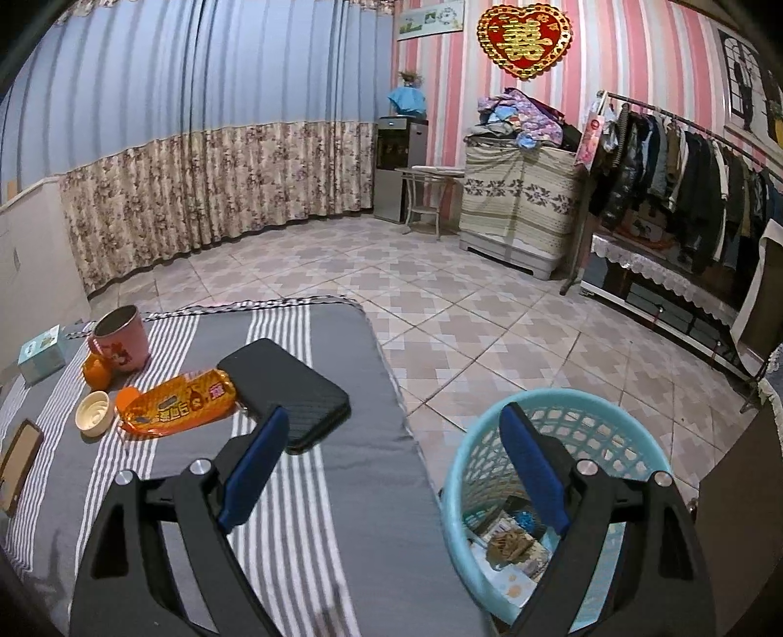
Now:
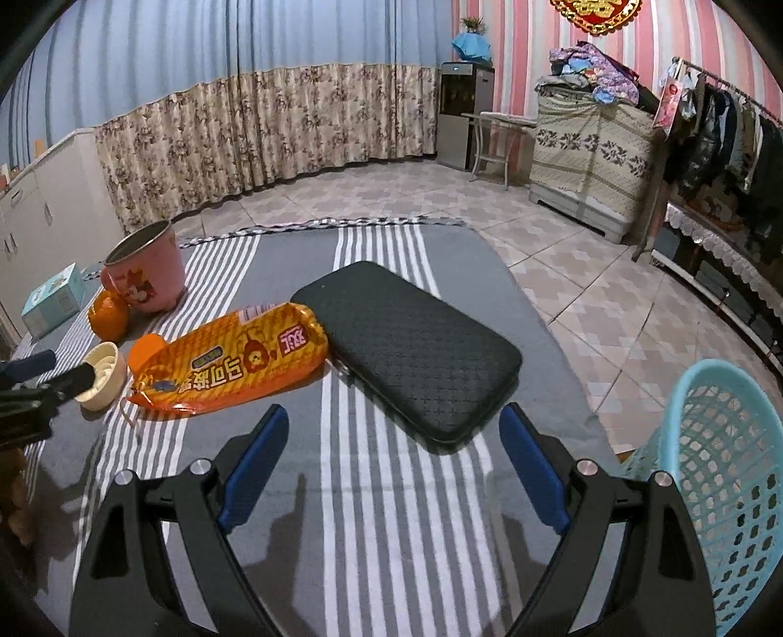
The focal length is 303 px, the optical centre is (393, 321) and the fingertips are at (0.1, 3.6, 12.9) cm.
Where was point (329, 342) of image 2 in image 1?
[236, 392]
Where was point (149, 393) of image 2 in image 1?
[133, 424]
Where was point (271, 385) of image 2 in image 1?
[205, 418]
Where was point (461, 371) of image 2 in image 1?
[307, 407]
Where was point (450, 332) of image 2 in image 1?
[306, 386]
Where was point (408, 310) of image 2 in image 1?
[284, 373]
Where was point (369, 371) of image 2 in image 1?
[256, 408]
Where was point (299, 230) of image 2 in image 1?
[226, 311]
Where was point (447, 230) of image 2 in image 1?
[329, 308]
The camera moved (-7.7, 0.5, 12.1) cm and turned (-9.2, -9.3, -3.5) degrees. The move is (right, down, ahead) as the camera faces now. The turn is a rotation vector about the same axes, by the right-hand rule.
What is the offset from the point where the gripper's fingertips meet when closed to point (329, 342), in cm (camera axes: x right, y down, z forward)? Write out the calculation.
In image 1: (236, 392)
Lens distortion: too large to triangulate
Depth by eye ~ 18.4 cm
Right of the camera = (x - centre x) * depth / focal length = (329 - 393) * 18.4 / 303 = -3.9 cm
Down from the camera = (y - centre y) * depth / focal length = (342 - 321) * 18.4 / 303 = 1.3 cm
Offset = (right, down, depth) - fingertips = (-3.9, 1.3, 18.4) - (0.1, 3.6, 12.9) = (-4.0, -2.3, 5.5) cm
If I closed now, would that point be between the fingertips? no
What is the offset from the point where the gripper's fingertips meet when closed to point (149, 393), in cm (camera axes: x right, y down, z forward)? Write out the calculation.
In image 1: (133, 424)
Lens distortion: too large to triangulate
Depth by eye ~ 14.5 cm
Right of the camera ~ -15.9 cm
Down from the camera ~ 4.7 cm
Offset = (right, down, depth) - fingertips = (-15.9, 4.7, 14.5) - (0.1, 3.6, 12.9) = (-16.0, 1.1, 1.6) cm
If I closed now, would that point be between the fingertips? no
